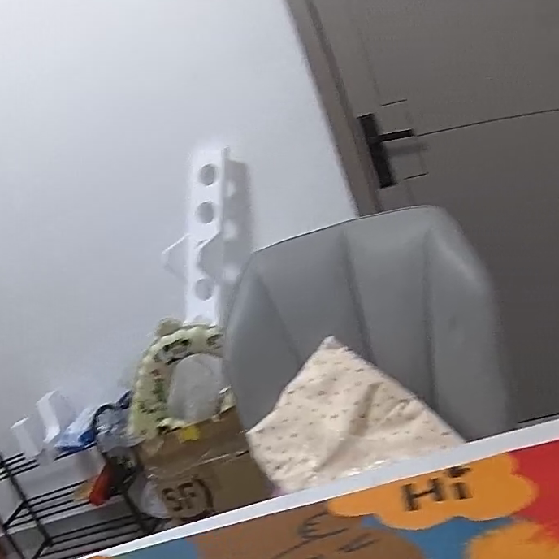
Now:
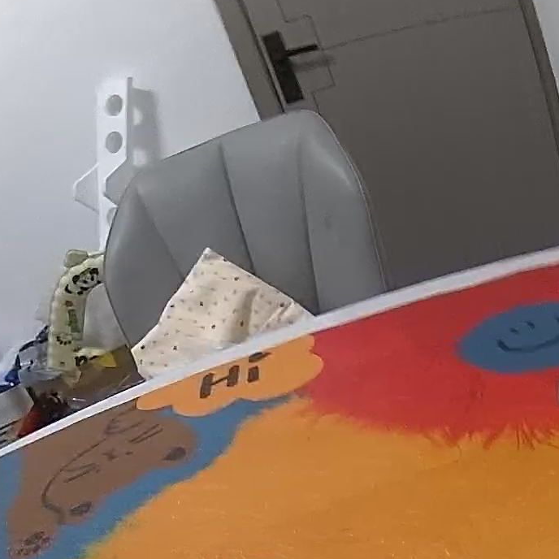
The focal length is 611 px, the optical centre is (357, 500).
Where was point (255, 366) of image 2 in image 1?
[458, 481]
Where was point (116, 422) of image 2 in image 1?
[311, 525]
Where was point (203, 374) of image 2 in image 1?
[400, 483]
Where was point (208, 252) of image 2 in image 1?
[330, 340]
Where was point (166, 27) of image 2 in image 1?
[262, 99]
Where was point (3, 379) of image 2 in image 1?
[78, 440]
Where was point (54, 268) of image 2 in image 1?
[136, 334]
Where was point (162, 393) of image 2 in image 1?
[357, 499]
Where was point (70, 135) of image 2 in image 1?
[160, 200]
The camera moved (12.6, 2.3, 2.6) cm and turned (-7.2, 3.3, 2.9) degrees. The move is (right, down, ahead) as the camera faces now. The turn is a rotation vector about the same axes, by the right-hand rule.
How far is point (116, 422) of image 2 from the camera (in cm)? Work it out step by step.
Match in image 1: (311, 525)
Lens distortion: too large to triangulate
Estimated depth ≈ 45.0 cm
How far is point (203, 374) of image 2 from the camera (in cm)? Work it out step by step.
Match in image 1: (400, 483)
Lens distortion: too large to triangulate
Estimated depth ≈ 46.4 cm
